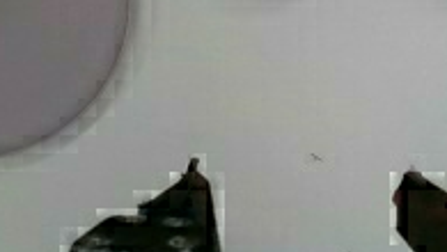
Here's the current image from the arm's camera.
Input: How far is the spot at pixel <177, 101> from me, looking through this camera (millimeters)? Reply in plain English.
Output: The photo places the spot at pixel <177, 101> at a depth of 533 millimetres.
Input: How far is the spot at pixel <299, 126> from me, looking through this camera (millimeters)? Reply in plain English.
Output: The photo places the spot at pixel <299, 126> at a depth of 541 millimetres.
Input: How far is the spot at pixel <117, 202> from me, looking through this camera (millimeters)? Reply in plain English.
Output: The photo places the spot at pixel <117, 202> at a depth of 533 millimetres.
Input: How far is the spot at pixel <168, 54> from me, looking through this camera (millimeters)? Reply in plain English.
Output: The photo places the spot at pixel <168, 54> at a depth of 531 millimetres.
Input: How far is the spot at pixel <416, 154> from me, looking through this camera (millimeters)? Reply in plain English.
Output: The photo places the spot at pixel <416, 154> at a depth of 548 millimetres.
